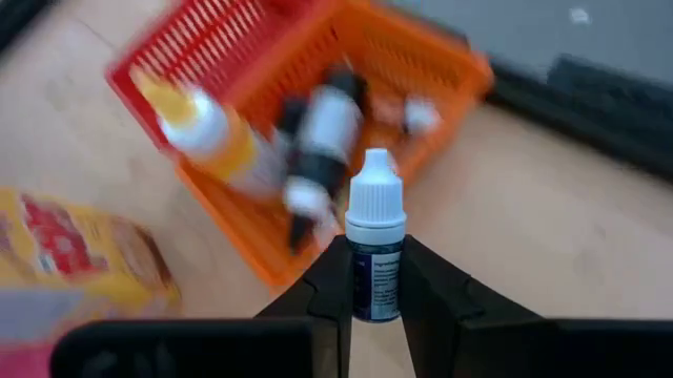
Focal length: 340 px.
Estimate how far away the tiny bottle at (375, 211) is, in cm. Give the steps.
Real size ≈ 4.8 cm
Opposite edges: (375, 149), (375, 321)
Size in pixels = 321 - 149 = 172 px
Depth = focal length * real size / size in pixels = 340 * 4.8 / 172 = 9.5 cm
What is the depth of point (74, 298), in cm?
17.1
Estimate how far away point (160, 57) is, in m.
0.270
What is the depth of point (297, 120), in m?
0.218
